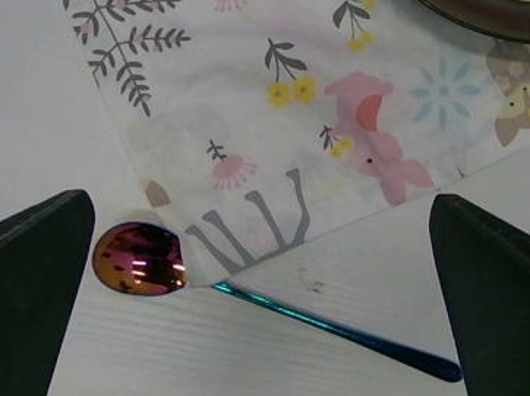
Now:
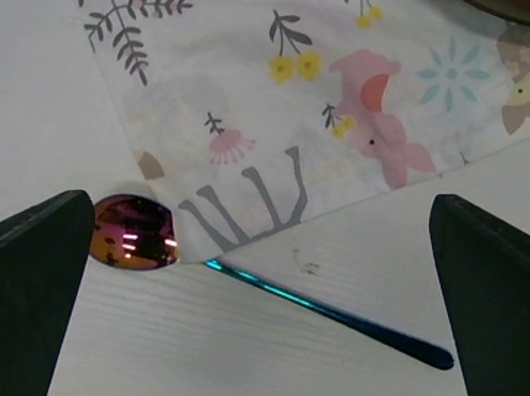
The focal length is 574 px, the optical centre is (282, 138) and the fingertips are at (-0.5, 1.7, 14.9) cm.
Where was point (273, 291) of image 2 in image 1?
[281, 311]
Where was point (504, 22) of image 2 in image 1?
[491, 39]
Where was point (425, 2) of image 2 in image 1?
[414, 23]
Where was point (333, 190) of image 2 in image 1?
[334, 209]
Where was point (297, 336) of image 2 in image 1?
[307, 354]
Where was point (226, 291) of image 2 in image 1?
[235, 313]
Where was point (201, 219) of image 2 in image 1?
[207, 243]
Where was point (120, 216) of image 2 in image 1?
[129, 244]
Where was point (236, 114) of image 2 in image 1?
[237, 140]
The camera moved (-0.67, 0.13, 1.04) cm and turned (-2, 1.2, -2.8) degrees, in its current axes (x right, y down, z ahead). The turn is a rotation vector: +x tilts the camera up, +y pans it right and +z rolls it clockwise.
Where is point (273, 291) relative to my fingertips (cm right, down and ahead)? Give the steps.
Same point in image 1: (281, 311)
Lens distortion: small, but the shift is too small to rely on once the turn is undone
Depth ≈ 30.5 cm
Right of the camera = (x - centre x) × depth / focal length = (273 - 282) × 30.5 / 574 = -0.5 cm
Down from the camera = (y - centre y) × depth / focal length = (291 - 138) × 30.5 / 574 = 8.1 cm
From the fingertips = (right, down, depth) - fingertips = (-0.5, 8.1, 30.5) - (-0.5, 1.7, 14.9) = (0.0, 6.4, 15.6) cm
If I closed now, would that point be between the fingertips? no
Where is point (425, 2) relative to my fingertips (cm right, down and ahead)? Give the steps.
Same point in image 1: (414, 23)
Lens distortion: small
Corrected for the turn = (414, 23) rotated by (2, -1.2, 2.8) degrees = (408, 9)
Disparity in x = 408 - 425 = -17 px
Pixels from centre = 408 - 282 = 126 px
Depth = (focal length × move right - pixels from centre × move ahead) / disparity = (574 × (-0.67) - 126 × 1.04) / (-17) = (-384.58 - 131.04) / (-17) = -515.62 / (-17) = 30.3 cm
Right of the camera = (x - centre x) × depth / focal length = (425 - 282) × 30.3 / 574 = 7.5 cm
Down from the camera = (y - centre y) × depth / focal length = (2 - 138) × 30.3 / 574 = -7.2 cm
From the fingertips = (right, down, depth) - fingertips = (7.5, -7.2, 30.3) - (-0.5, 1.7, 14.9) = (8.0, -8.9, 15.4) cm
If I closed now, would that point be between the fingertips? no
